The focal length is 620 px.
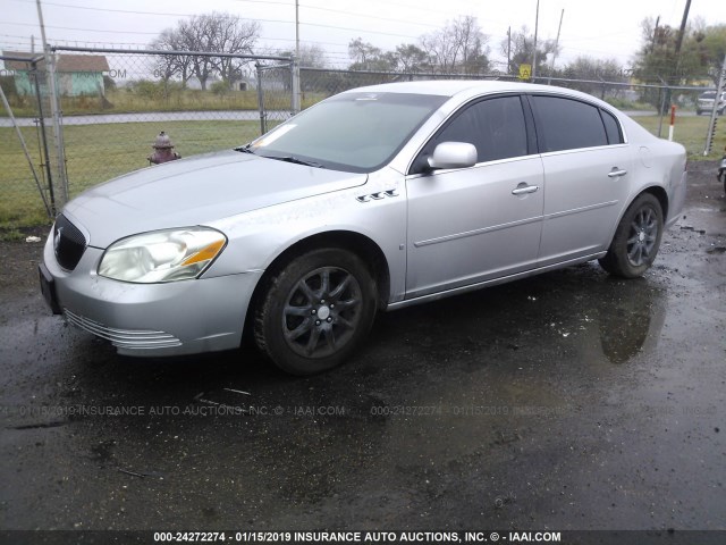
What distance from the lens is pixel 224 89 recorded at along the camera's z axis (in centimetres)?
871

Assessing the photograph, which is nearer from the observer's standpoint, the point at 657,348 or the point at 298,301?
the point at 298,301

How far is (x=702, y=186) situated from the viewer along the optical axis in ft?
35.0

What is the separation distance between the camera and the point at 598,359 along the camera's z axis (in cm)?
402

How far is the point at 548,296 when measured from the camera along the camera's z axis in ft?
16.9

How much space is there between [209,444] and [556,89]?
3766 mm

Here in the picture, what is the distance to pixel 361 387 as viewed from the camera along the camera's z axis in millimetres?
3557

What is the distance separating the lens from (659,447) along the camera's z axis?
3037 millimetres

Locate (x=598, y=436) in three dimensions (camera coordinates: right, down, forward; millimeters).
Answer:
(1179, 821, 3121)

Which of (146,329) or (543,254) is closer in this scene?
(146,329)

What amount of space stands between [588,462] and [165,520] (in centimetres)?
189

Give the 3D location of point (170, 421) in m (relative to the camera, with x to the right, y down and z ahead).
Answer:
(-0.98, 0.76, 3.17)

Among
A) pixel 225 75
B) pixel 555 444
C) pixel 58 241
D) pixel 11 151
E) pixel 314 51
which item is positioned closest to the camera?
pixel 555 444

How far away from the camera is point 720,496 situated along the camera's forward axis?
2.69m

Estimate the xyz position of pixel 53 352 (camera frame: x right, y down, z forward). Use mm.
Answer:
(-1931, 500, 3893)

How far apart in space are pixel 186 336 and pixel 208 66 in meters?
6.47

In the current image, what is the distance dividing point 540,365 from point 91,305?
2630 mm

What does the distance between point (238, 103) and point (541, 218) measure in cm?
575

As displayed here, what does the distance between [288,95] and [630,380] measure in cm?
596

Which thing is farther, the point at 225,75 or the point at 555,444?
the point at 225,75

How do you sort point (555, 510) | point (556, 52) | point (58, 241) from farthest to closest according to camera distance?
point (556, 52) → point (58, 241) → point (555, 510)

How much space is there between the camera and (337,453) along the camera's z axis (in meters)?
2.94

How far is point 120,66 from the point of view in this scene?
7184mm
